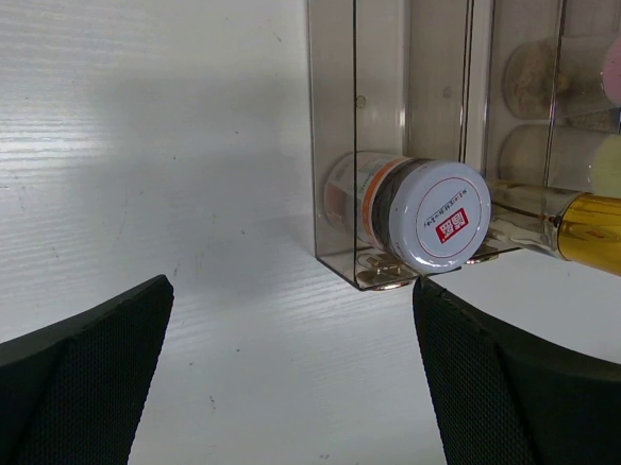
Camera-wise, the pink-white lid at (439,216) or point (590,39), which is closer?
the pink-white lid at (439,216)
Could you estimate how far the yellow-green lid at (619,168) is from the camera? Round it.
approx. 28 centimetres
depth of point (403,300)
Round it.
approx. 35 centimetres
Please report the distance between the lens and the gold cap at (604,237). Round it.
approx. 22 centimetres
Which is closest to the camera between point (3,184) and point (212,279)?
point (3,184)
